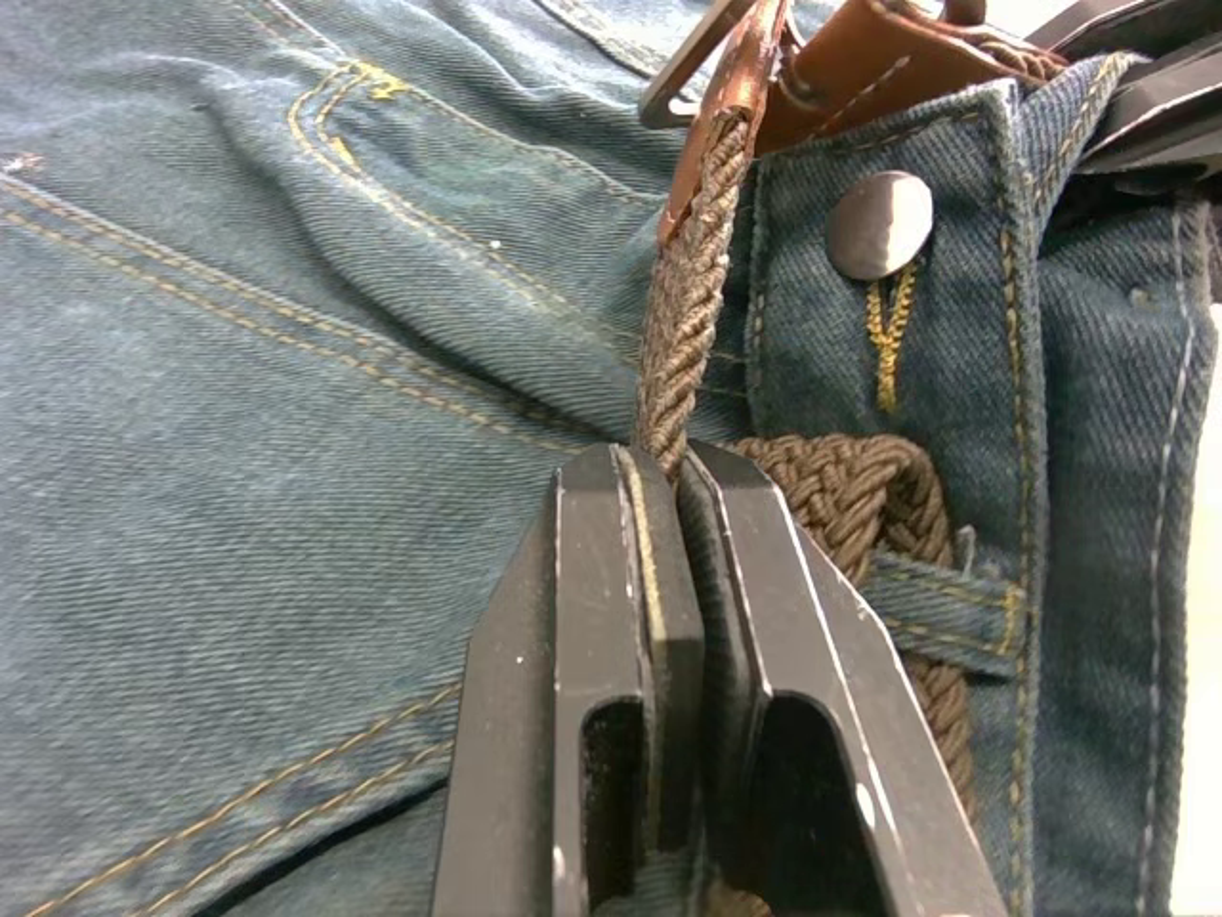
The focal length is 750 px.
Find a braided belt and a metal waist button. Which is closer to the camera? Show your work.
Braided belt: at (688, 287), depth: about 9.2 cm
Metal waist button: at (881, 224), depth: about 11.5 cm
Comparison: 9.2 < 11.5
Closer to the camera: braided belt
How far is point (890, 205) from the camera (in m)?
0.11
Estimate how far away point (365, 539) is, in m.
0.12
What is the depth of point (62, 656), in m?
0.10
